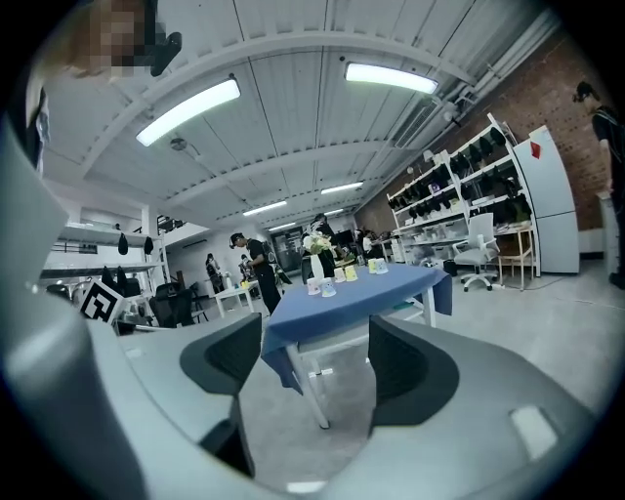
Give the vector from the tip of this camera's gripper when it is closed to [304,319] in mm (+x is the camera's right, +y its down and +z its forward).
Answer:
(-28, 239, 425)

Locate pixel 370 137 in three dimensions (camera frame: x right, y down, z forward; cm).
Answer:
(116.1, -216.8, 251.1)

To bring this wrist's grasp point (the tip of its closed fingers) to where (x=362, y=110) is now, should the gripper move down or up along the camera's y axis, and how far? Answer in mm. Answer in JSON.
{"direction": "up", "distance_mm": 2157}

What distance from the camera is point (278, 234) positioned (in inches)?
212.79

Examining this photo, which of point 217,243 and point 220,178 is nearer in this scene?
point 220,178

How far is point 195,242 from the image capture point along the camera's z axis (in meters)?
4.367

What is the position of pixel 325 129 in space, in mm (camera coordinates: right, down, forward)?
(207, -1928, 2121)

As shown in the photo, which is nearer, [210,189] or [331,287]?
[331,287]

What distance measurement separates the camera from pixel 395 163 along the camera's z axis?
3.719m

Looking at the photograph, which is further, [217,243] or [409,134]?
[217,243]

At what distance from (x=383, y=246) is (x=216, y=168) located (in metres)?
4.890

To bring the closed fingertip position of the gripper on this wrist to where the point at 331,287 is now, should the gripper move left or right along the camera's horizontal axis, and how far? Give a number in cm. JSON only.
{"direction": "right", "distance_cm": 9.8}

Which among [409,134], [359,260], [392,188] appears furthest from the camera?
[359,260]

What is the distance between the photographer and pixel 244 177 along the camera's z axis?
101.84 inches

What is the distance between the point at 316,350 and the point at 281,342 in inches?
7.50

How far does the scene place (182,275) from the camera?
4.090 meters

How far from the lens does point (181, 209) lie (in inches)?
113.79

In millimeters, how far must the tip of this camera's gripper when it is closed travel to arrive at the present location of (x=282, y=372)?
643

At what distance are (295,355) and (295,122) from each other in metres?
2.651

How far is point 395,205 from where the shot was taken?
3435 millimetres

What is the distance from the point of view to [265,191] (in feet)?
12.304

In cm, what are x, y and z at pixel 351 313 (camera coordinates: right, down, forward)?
(14.7, 27.4, 53.6)

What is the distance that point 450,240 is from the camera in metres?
2.044

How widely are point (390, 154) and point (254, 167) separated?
10.744 feet

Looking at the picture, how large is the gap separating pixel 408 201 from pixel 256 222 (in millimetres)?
4693

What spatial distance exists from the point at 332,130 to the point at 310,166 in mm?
1095

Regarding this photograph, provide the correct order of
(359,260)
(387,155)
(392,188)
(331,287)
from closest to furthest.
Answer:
(331,287)
(387,155)
(392,188)
(359,260)
